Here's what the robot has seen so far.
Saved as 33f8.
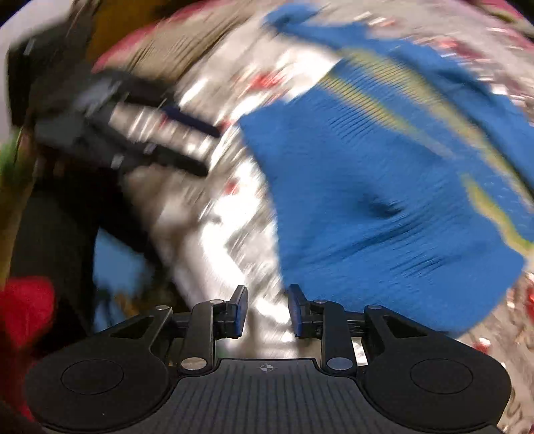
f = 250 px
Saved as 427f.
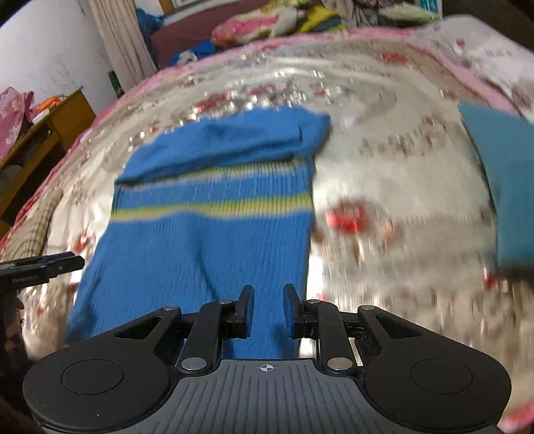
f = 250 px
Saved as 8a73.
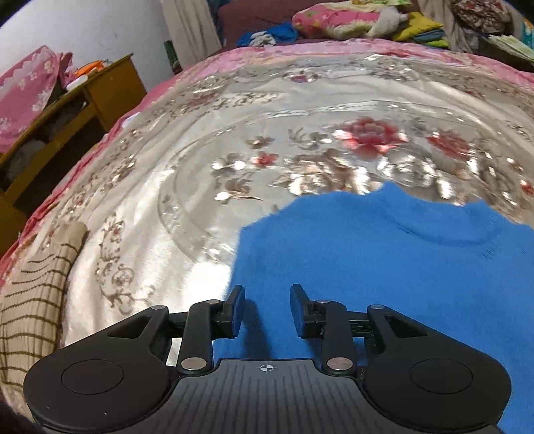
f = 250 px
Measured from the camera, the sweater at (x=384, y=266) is 0.180m away.
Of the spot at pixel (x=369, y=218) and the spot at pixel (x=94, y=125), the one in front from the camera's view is the spot at pixel (x=369, y=218).
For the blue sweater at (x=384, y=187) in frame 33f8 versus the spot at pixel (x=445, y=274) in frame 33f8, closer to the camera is the spot at pixel (x=445, y=274) in frame 33f8.
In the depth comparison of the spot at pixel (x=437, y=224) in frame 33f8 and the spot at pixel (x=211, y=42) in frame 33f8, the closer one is the spot at pixel (x=437, y=224) in frame 33f8.
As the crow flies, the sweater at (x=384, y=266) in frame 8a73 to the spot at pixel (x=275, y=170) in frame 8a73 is 0.190m.
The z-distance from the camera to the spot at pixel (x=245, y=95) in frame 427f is 0.530m.
